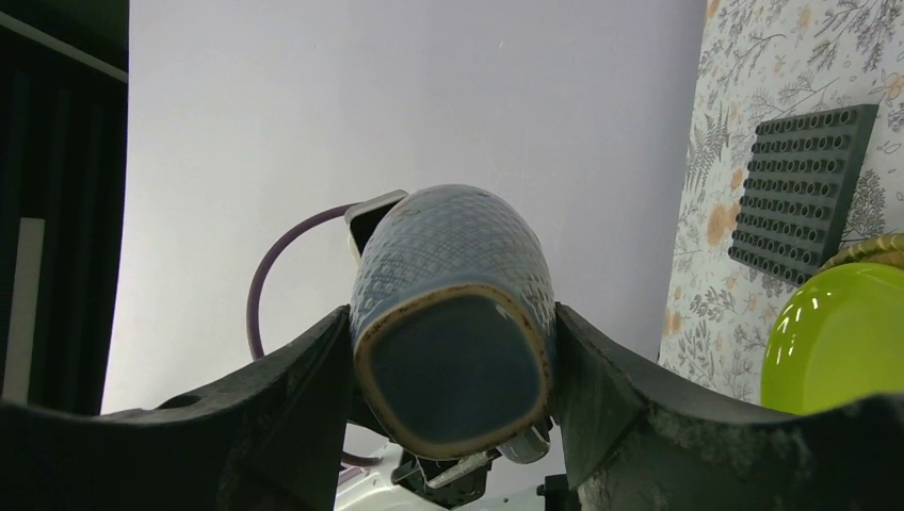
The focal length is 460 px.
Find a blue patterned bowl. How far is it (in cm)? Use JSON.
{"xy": [453, 306], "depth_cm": 10.2}
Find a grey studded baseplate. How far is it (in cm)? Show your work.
Pixel: (805, 164)
Endpoints: (772, 276), (818, 113)
Apparent size = sqrt((818 - 772)^2 + (276 - 113)^2) = 169 px
Physical size ≈ 12.3 cm
Distance = focal length * physical size / apparent size = 460 * 12.3 / 169 = 33.5 cm
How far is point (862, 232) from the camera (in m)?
0.289
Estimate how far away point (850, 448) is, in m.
0.038
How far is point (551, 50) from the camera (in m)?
0.721
